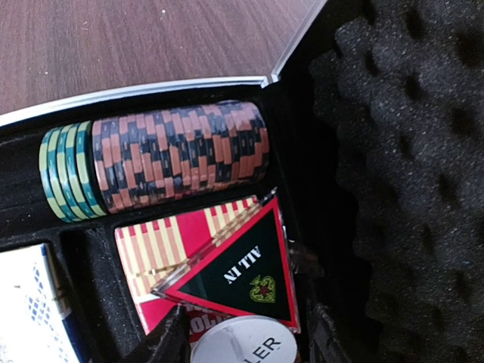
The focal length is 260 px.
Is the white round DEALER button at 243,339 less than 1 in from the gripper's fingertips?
Yes.
